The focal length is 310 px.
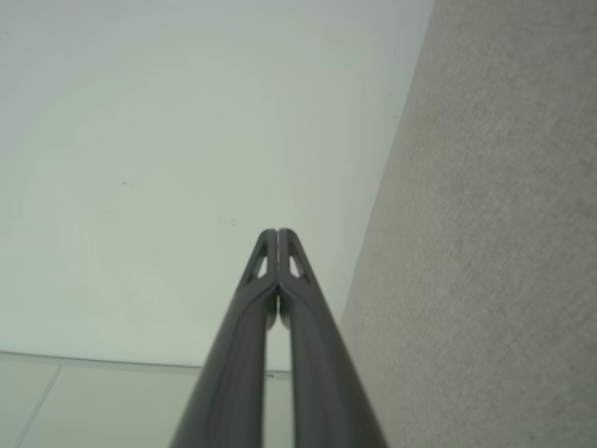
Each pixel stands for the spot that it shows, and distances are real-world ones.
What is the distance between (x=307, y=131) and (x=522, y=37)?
0.423m

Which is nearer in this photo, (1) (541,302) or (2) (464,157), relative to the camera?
(1) (541,302)

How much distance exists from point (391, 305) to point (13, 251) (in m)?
0.915

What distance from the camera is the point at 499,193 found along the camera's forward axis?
0.189 metres

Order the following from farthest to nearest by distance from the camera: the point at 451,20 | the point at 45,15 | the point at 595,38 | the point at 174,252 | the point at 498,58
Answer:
the point at 174,252 → the point at 45,15 → the point at 451,20 → the point at 498,58 → the point at 595,38

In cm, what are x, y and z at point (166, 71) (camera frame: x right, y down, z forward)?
(-22.9, -26.5, 50.8)

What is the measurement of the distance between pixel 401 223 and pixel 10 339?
1264 mm

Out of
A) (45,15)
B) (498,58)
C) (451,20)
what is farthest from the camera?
(45,15)

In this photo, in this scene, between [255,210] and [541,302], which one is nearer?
[541,302]

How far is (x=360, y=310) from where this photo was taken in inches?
17.93

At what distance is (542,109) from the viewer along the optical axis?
162mm

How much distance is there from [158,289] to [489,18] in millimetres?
816

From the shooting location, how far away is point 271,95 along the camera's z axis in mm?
539

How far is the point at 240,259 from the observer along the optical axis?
0.753 m

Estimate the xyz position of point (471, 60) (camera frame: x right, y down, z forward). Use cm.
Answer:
(12.4, -11.7, 22.2)

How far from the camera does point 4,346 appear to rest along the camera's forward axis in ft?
3.024

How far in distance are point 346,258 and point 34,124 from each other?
728mm

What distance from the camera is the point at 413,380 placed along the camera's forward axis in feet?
0.916

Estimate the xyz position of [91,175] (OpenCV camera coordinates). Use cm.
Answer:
(-43.6, -10.3, 60.5)

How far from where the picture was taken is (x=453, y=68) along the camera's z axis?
24.5 cm

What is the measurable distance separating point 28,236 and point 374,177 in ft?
2.702

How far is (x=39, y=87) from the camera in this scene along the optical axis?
1.648 feet

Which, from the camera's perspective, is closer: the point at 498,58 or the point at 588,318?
the point at 588,318
